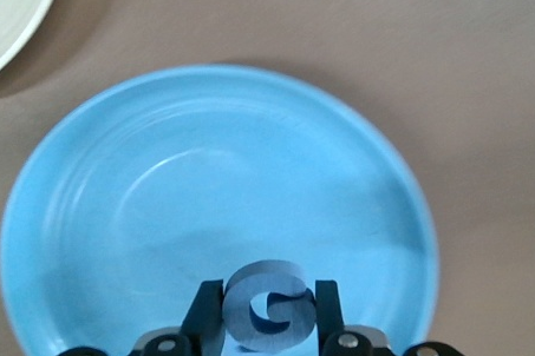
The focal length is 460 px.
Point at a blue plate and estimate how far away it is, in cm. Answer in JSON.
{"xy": [194, 172], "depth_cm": 21.8}
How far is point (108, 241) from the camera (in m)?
0.224
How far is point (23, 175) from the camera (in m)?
0.194
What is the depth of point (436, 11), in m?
0.207
